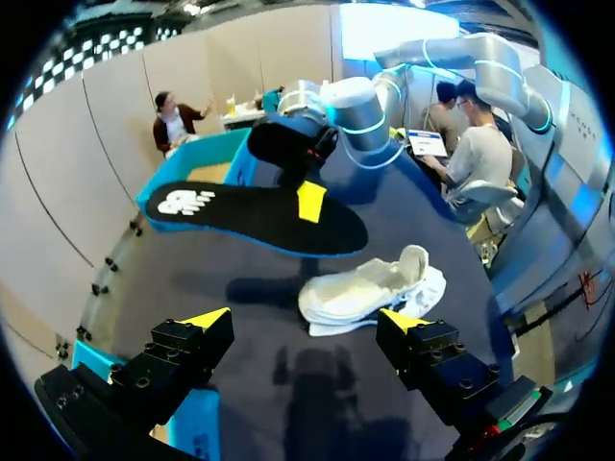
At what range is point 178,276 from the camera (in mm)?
421

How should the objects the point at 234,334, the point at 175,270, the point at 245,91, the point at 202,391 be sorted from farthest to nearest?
the point at 245,91
the point at 175,270
the point at 234,334
the point at 202,391

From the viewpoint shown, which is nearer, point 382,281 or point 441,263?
point 382,281

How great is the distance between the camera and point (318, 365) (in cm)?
29.8

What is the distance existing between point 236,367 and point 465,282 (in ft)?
1.738

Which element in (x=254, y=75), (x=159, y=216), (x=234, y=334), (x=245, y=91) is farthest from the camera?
(x=245, y=91)

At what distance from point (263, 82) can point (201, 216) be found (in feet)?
7.990

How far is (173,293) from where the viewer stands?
0.389 metres

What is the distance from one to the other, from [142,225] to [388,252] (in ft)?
7.573

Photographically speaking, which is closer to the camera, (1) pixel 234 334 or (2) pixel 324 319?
(2) pixel 324 319

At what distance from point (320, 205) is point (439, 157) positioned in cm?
151.7

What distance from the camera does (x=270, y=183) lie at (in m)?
0.639

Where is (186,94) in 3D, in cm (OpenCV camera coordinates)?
(-140.6, -166.5, 166.4)

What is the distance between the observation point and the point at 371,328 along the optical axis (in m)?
0.335

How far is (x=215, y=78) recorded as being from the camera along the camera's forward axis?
5.796 ft

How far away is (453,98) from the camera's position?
109.7 centimetres

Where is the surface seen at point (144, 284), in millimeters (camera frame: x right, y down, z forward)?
(-425, 131, 400)

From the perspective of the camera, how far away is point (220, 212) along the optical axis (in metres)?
0.175

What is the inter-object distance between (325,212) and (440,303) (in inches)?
13.37

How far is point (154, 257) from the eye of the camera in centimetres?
45.8

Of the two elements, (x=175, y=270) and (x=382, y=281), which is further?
(x=175, y=270)

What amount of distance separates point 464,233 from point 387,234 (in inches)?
10.46

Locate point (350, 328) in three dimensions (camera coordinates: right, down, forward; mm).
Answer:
(79, 166, 327)
